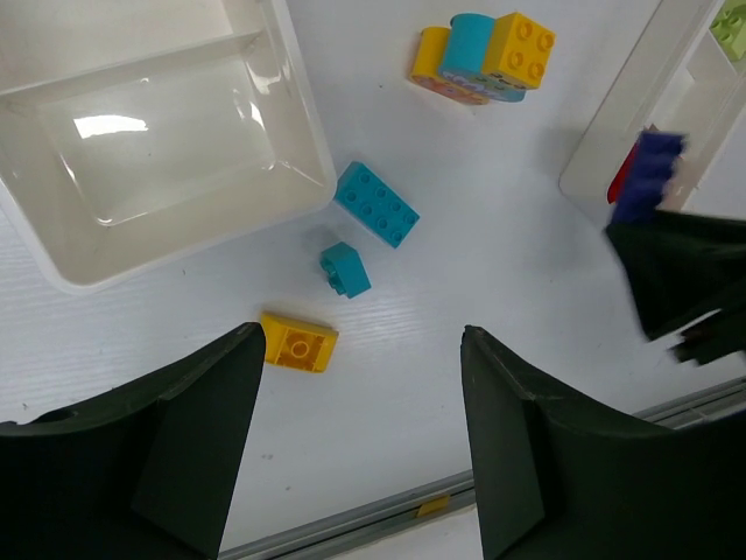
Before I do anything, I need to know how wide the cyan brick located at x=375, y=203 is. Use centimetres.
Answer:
My estimate is 3.2 cm.
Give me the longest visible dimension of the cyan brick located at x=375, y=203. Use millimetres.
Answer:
close to 65 mm
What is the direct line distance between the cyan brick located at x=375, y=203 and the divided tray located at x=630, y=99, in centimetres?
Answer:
23.8 cm or so.
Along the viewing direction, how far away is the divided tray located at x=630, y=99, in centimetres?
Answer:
Depth: 37.9 cm.
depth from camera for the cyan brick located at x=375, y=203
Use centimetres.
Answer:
The depth is 33.1 cm.
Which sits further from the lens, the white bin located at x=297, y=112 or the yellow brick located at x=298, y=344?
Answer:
The yellow brick lies farther out.
